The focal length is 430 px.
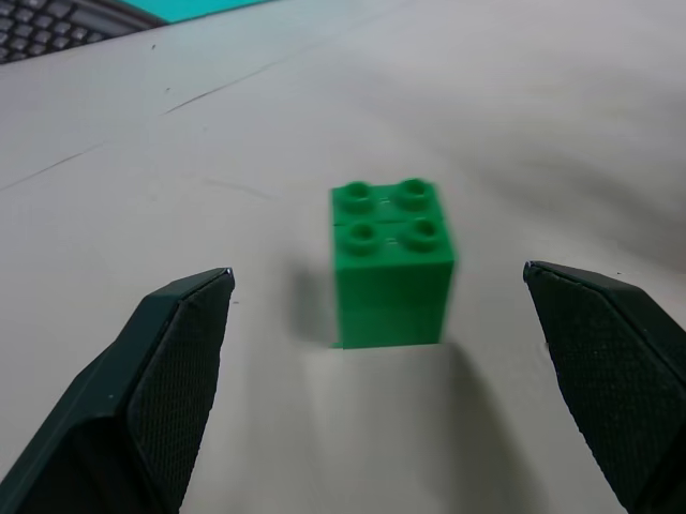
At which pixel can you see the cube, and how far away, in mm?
(390, 263), 100 mm

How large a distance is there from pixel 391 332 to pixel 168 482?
70mm

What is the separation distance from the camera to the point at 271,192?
0.185m

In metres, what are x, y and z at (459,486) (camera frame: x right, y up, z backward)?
(0.028, -0.055, -0.100)

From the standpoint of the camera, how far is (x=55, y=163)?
219 millimetres

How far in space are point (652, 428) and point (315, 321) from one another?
93 mm

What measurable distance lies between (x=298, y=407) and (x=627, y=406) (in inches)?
3.08

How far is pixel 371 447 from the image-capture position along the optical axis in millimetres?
108

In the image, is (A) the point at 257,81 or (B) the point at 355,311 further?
(A) the point at 257,81

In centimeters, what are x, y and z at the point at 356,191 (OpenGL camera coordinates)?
(0.4, 1.9, -11.8)

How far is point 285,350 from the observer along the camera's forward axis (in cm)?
13.0

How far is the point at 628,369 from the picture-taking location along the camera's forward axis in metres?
0.066

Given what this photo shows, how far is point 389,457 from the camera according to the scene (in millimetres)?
106

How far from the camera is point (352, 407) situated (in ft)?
0.380

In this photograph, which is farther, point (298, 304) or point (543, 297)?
point (298, 304)

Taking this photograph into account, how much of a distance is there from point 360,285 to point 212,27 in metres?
0.345

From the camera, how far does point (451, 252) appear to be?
0.101m

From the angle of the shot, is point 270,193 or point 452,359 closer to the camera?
point 452,359
